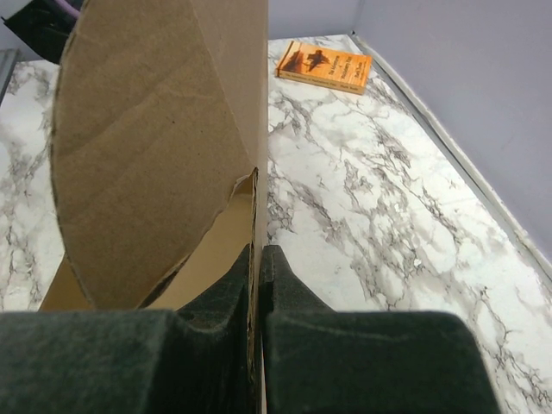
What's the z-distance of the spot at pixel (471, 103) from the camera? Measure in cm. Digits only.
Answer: 53.4
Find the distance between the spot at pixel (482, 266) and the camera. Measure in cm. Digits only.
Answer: 42.6
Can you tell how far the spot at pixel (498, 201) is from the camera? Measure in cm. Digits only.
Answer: 49.9
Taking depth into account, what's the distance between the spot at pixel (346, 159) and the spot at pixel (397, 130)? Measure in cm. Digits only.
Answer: 12.5
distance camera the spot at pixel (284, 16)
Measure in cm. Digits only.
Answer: 77.2
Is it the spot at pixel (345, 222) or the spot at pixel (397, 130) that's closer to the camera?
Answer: spot at pixel (345, 222)
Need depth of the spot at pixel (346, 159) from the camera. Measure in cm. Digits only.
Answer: 53.3
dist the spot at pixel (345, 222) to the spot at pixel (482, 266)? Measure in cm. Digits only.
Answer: 18.0
